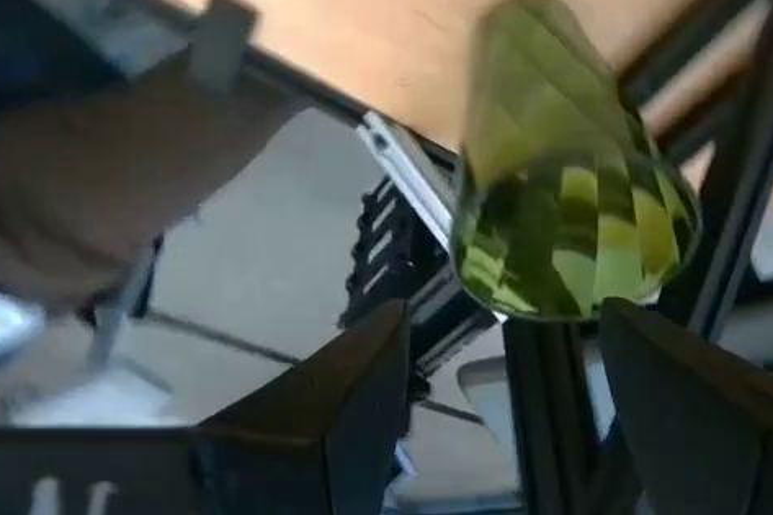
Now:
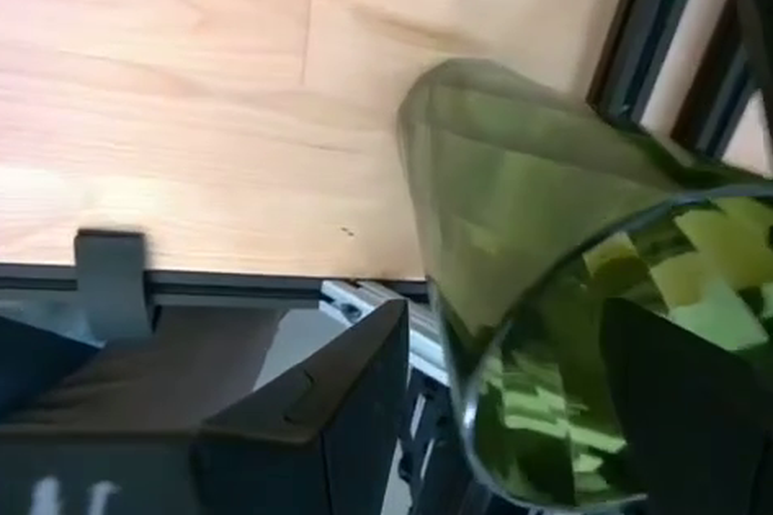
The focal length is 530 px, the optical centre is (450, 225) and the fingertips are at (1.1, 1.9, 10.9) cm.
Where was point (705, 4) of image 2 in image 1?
[735, 50]
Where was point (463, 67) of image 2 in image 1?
[546, 5]
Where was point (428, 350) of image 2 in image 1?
[426, 195]
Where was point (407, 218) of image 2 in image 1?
[459, 95]
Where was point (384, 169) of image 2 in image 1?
[455, 50]
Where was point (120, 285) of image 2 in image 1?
[225, 47]
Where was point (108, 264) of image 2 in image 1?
[224, 26]
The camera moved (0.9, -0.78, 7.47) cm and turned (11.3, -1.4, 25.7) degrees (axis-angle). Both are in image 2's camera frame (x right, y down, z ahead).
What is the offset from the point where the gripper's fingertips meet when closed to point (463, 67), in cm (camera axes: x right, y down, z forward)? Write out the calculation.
Match in image 1: (546, 5)
Lens distortion: small, but there's too little parallax to triangulate reliably
Depth by eye ≈ 21.8 cm
Right of the camera = (x - centre x) * depth / focal length = (463 - 450) * 21.8 / 530 = 0.5 cm
Down from the camera = (y - centre y) * depth / focal length = (67 - 225) * 21.8 / 530 = -6.5 cm
Offset = (right, down, depth) - fingertips = (0.5, -6.5, 21.8) - (1.1, 1.9, 10.9) = (-0.6, -8.4, 10.9) cm
If I closed now, would that point be between the fingertips? no
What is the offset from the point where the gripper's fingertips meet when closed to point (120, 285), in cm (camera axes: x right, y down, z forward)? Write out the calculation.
Match in image 1: (225, 47)
Lens distortion: small
Without the rotation = (225, 47) rotated by (-11.3, 1.4, -25.7) degrees = (215, 262)
Shift in x = 215 - 120 = 95 px
Pixels from centre = 215 - 450 = -235 px
Depth = (focal length * move right - pixels from centre * move ahead) / shift = (530 * 0.9 - (-235) * 7.47) / 95 = (477 - (-1755.45)) / 95 = 2232.45 / 95 = 23.5 cm
Right of the camera ≈ -14.8 cm
Down from the camera ≈ 2.7 cm
Offset = (right, down, depth) - fingertips = (-14.8, 2.7, 23.5) - (1.1, 1.9, 10.9) = (-15.9, 0.8, 12.6) cm
If I closed now, would that point be between the fingertips? no
